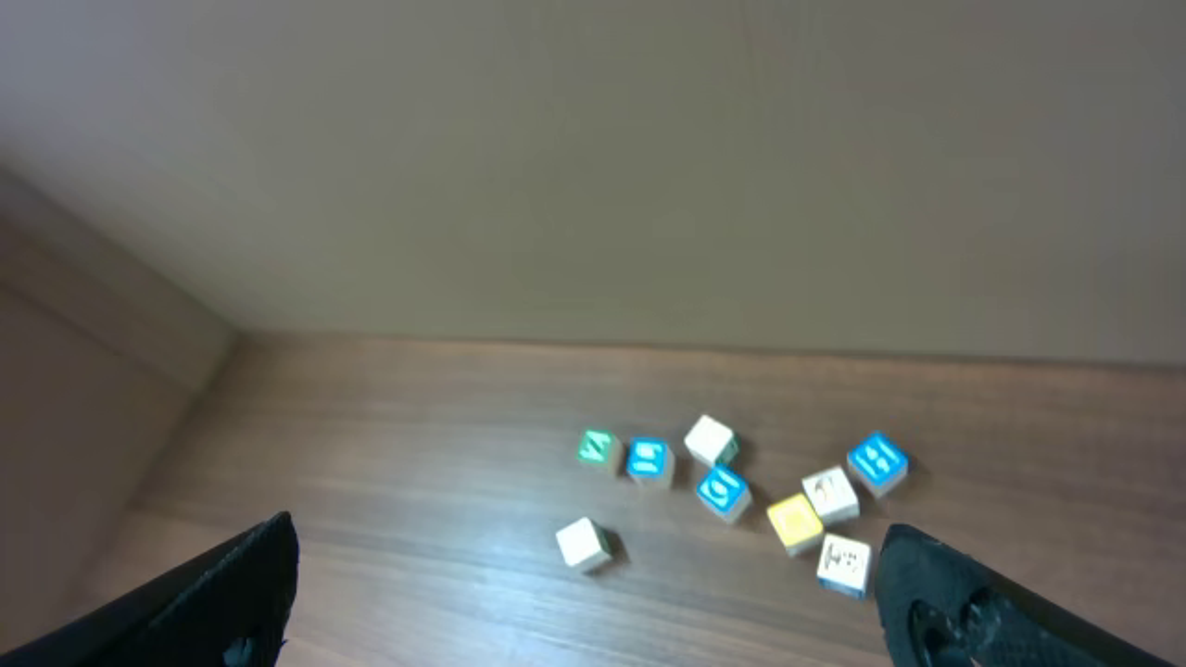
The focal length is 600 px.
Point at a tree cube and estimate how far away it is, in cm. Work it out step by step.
Pixel: (723, 490)
Opposite edges: (704, 477), (745, 509)
Span in the image = sqrt((745 - 704)^2 + (509 - 477)^2) = 52 px
True span: about 3.9 cm
Depth = focal length * true span / span in the image = 600 * 3.9 / 52 = 45.0 cm
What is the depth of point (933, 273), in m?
0.415
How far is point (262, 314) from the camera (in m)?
0.830
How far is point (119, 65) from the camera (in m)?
0.460
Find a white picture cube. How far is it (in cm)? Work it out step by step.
Pixel: (582, 543)
Opposite edges: (573, 524), (594, 567)
Span in the image = sqrt((594 - 573)^2 + (567 - 524)^2) = 48 px
True span: about 3.8 cm
Depth = focal length * true span / span in the image = 600 * 3.8 / 48 = 47.5 cm
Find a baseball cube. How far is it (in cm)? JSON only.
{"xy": [792, 515], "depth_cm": 43.7}
